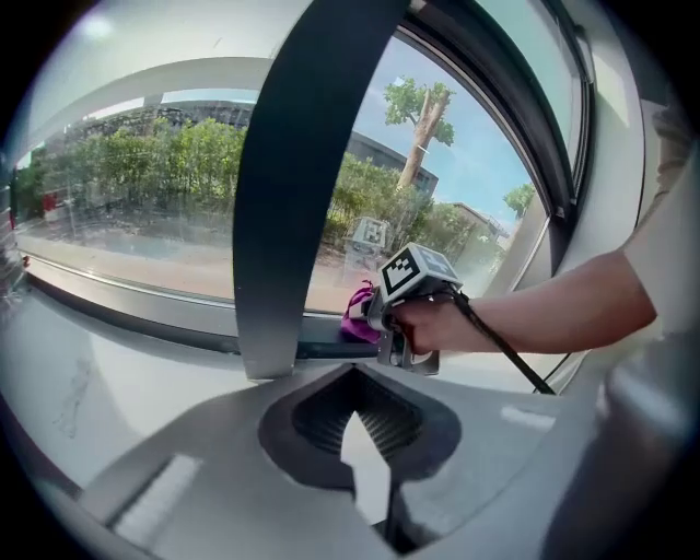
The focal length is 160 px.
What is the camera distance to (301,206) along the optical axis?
0.115m

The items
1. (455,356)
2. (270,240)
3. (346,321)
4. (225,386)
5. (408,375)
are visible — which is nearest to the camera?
(408,375)

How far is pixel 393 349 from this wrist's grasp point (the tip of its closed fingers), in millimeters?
113

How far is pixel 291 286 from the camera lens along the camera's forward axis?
0.149 meters

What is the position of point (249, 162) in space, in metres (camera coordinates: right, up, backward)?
(-0.070, 0.081, -0.088)

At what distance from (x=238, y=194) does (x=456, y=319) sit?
0.769 feet

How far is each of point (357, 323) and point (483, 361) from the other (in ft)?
1.711

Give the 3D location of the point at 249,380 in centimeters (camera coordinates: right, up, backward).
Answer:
(-15.9, -15.7, -21.1)

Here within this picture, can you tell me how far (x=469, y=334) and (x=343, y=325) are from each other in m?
0.225

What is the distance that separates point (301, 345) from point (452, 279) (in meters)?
0.252

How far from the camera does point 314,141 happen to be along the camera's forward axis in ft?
0.303

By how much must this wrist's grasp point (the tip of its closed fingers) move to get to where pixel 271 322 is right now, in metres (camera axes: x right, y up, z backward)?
(-0.094, 0.009, -0.055)

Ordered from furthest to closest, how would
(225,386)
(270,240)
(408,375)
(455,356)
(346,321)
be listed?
(455,356), (346,321), (225,386), (270,240), (408,375)

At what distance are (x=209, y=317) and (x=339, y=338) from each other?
0.756ft

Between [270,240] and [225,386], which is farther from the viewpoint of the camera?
[225,386]

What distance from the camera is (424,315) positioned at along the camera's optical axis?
0.642 feet

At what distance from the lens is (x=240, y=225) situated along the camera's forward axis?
0.109 metres

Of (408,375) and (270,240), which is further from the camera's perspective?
(270,240)

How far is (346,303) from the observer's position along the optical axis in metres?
0.362

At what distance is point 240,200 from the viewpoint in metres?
0.100

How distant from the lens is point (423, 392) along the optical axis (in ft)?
0.211

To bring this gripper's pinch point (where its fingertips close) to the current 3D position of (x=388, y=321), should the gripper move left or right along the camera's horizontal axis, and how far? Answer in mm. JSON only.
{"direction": "right", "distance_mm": 42}

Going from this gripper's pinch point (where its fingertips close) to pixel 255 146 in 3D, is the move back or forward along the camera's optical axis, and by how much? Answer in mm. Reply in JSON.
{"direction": "back", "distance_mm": 27}

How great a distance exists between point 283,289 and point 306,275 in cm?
2.7

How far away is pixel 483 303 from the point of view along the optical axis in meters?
0.150

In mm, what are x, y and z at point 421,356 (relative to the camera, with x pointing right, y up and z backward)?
(94, -101, -198)

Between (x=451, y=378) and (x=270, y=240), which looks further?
(x=451, y=378)
